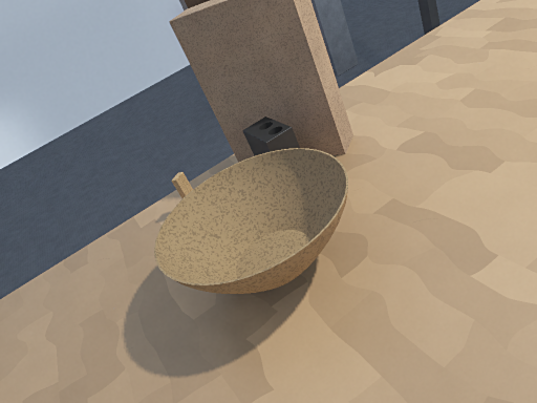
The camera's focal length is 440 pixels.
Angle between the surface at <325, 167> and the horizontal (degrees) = 61°
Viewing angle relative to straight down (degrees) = 59°
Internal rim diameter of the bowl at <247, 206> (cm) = 20.0 centimetres
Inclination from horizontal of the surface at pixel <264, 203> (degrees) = 47°
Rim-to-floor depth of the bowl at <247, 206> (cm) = 7.1 centimetres
